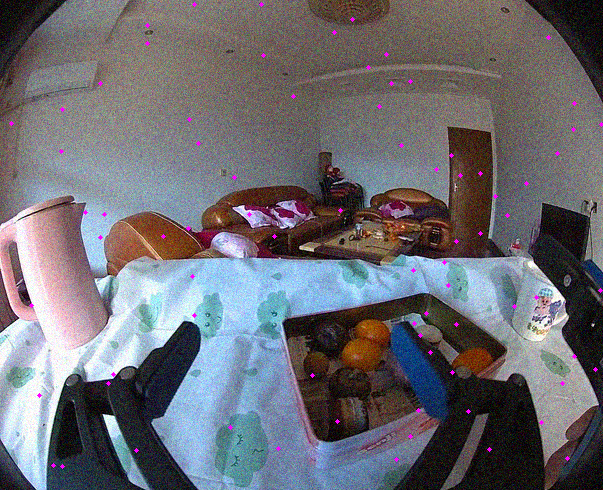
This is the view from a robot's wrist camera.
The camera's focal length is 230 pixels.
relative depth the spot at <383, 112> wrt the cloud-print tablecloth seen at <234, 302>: 3262 millimeters.
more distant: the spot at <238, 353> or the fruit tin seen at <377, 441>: The spot at <238, 353>.
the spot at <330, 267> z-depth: 324 millimeters.
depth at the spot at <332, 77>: 2970 millimeters.
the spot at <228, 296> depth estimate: 309 millimeters.
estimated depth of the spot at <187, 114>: 2079 millimeters.
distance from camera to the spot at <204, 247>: 1321 millimeters.
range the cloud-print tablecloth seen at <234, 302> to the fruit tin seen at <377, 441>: 247 millimeters.
